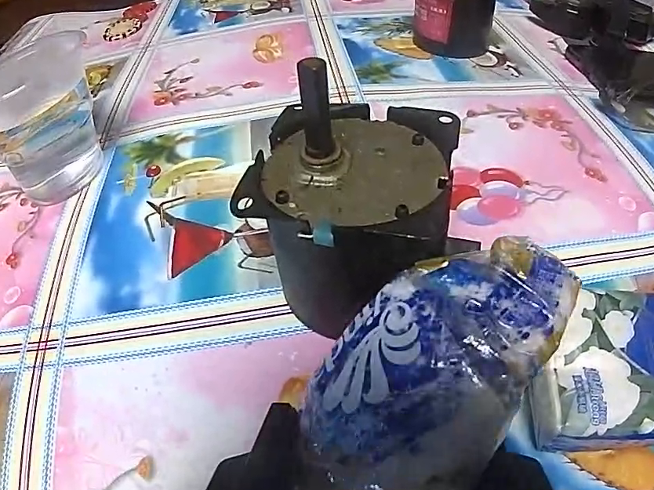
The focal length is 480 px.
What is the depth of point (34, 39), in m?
0.351
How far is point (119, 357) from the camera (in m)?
0.163
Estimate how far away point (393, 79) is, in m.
0.288
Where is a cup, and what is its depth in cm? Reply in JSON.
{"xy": [30, 103], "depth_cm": 17.3}
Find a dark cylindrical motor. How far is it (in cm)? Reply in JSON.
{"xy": [352, 191], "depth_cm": 13.5}
